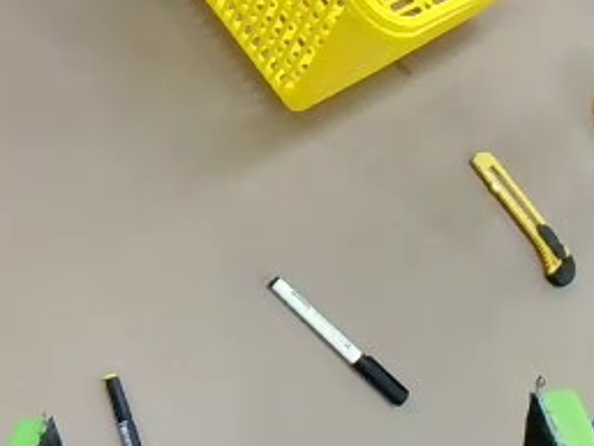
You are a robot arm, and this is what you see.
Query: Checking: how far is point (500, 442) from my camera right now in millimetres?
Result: Somewhere near 659mm.
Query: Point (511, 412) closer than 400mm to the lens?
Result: No
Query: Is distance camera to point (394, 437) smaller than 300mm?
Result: No
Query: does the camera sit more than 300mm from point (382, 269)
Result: Yes
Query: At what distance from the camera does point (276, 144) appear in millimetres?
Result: Approximately 677mm.
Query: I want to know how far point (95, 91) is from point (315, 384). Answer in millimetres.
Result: It comes to 279mm.
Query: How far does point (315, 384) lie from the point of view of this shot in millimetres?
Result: Point (315, 384) sits about 612mm away.
